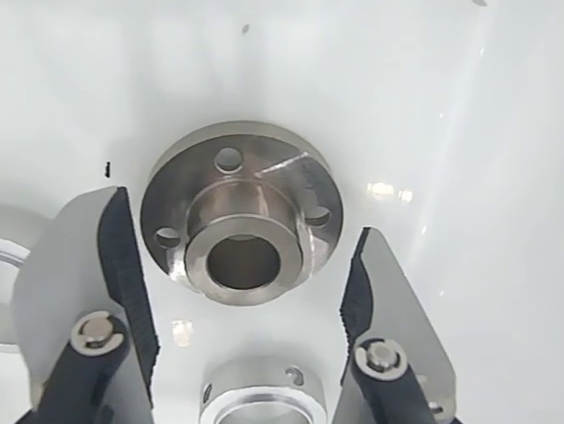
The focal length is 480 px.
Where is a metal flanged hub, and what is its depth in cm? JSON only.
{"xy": [240, 210], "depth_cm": 11.5}
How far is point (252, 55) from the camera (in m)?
0.116
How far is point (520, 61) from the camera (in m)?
0.117
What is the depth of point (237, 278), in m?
0.126
